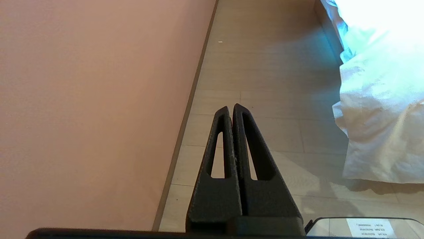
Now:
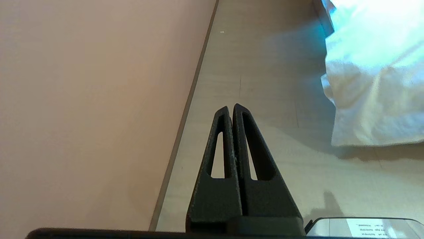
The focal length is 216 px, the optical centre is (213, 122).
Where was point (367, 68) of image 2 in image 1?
[391, 104]
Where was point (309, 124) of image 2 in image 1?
[315, 148]
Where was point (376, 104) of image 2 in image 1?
[399, 141]
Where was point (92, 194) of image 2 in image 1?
out of view
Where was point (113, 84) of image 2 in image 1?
[87, 131]
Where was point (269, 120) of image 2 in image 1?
[272, 143]
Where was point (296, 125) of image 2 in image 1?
[301, 149]
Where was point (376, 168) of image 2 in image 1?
[393, 202]
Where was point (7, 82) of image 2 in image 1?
out of view
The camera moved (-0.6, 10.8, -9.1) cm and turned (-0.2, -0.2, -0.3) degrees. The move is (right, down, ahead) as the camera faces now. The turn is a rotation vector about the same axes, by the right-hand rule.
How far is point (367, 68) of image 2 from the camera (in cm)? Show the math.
Same point in image 1: (391, 104)
Lens distortion: small
Corrected for the turn = (391, 104) rotated by (0.2, 0.2, 0.3) degrees = (392, 104)
Disparity in y = 104 − 68 = 36 px
Pixels from centre = 104 − 122 = -18 px
Depth = (focal length × move down − pixels from centre × move ahead) / disparity = (216 × 10.8 − (-18) × (-9.1)) / 36 = (2332.8 − 163.8) / 36 = 2169 / 36 = 60.2 cm
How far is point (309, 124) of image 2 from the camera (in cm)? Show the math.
Same point in image 1: (315, 148)
Lens distortion: small
Corrected for the turn = (315, 148) rotated by (0.2, 0.2, 0.3) degrees = (316, 148)
Disparity in y = 148 − 124 = 24 px
Pixels from centre = 148 − 122 = 26 px
Depth = (focal length × move down − pixels from centre × move ahead) / disparity = (216 × 10.8 − 26 × (-9.1)) / 24 = (2332.8 − (-236.6)) / 24 = 2569.4 / 24 = 107.1 cm
